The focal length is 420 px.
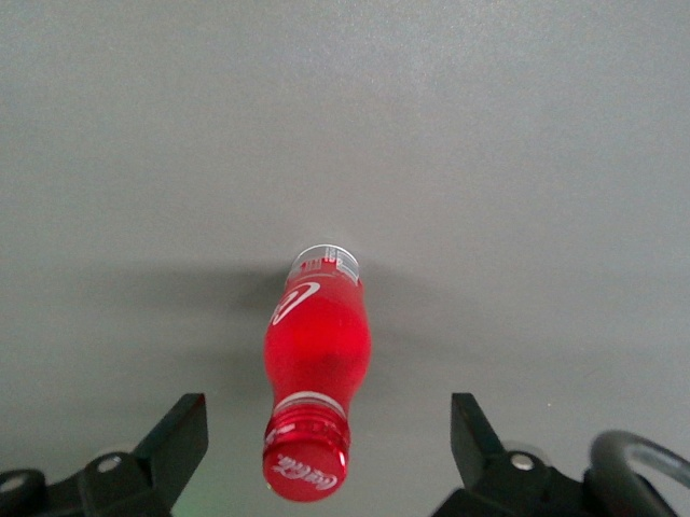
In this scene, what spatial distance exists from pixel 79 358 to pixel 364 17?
312mm

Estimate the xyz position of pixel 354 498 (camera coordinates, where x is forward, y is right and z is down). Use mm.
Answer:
(352, 4, 205)

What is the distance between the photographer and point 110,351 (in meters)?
0.307

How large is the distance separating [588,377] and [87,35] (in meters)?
0.432

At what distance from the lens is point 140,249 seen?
0.288m

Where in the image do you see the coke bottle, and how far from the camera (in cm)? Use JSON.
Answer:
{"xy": [318, 338], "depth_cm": 16.5}

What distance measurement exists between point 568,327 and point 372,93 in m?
0.230

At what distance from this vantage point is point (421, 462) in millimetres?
346

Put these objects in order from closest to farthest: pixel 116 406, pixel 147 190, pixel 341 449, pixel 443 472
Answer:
pixel 341 449 → pixel 147 190 → pixel 116 406 → pixel 443 472

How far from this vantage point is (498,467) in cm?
9.3

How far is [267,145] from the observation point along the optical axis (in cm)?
27.4

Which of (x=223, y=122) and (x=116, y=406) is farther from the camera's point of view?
(x=116, y=406)

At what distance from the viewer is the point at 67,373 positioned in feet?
1.015

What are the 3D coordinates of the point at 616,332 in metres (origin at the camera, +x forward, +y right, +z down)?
(0.324, 0.210, 0.058)

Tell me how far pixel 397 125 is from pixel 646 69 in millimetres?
170

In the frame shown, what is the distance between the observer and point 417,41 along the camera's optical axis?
0.861ft

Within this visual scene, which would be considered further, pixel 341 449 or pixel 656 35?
pixel 656 35

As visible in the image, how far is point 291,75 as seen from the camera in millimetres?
264
